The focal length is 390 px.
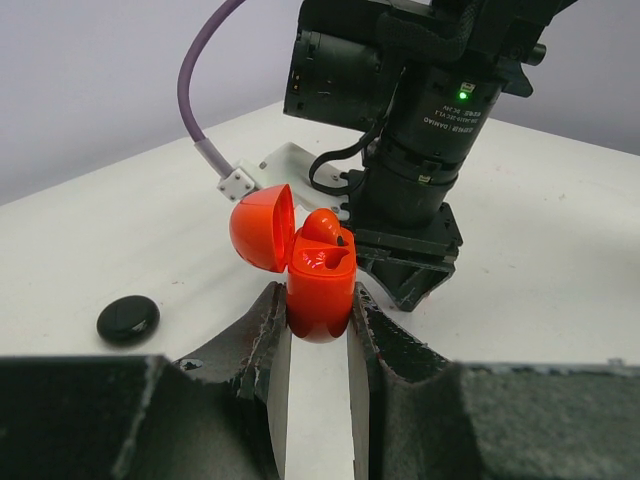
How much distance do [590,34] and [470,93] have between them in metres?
0.554

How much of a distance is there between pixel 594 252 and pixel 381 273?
0.264 metres

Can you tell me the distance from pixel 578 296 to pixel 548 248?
0.070m

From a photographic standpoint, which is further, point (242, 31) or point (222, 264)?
point (242, 31)

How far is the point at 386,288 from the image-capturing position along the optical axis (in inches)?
12.91

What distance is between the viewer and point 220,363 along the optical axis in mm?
74

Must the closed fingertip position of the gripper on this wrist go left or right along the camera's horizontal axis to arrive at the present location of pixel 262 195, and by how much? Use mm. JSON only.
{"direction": "left", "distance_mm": 18}

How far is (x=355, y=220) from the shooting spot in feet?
0.860

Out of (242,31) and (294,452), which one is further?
(242,31)

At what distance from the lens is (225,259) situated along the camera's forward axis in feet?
1.343

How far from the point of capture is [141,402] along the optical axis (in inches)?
1.41

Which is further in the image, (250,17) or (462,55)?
(250,17)

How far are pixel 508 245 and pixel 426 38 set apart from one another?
0.301 meters

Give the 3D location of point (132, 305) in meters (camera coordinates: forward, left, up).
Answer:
(0.336, 0.162, -0.053)

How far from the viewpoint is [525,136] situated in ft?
2.111

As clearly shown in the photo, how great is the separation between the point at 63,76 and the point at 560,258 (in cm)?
63.9

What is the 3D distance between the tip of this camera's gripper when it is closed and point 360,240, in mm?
120

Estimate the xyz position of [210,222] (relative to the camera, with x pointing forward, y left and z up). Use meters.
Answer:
(0.460, 0.129, 0.025)

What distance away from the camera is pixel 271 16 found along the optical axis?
27.87 inches

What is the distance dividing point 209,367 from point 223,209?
427mm

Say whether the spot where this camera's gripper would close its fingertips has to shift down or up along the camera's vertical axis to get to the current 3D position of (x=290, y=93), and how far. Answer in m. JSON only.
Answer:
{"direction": "up", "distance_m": 0.099}

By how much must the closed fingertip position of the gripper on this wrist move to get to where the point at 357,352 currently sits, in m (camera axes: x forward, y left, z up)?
(-0.049, -0.009, -0.010)

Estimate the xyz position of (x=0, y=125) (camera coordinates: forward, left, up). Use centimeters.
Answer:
(47.7, 39.3, 14.6)

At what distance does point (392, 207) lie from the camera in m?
0.259

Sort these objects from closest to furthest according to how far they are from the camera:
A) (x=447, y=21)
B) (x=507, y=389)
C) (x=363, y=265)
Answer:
(x=507, y=389) → (x=447, y=21) → (x=363, y=265)

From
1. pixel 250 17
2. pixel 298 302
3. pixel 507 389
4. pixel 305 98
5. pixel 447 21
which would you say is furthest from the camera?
pixel 250 17

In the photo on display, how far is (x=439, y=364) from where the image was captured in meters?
0.074
